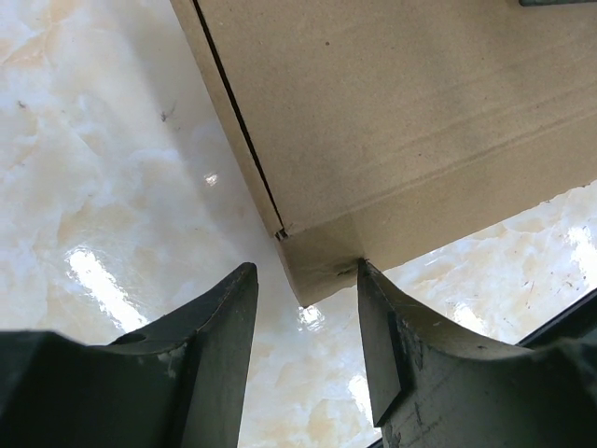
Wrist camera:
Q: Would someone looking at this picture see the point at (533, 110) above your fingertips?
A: Yes.
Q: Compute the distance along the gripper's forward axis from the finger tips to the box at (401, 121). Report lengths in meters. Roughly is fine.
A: 0.02m.
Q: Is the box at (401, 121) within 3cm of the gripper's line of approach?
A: No.
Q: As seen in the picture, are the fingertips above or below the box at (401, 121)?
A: Below.
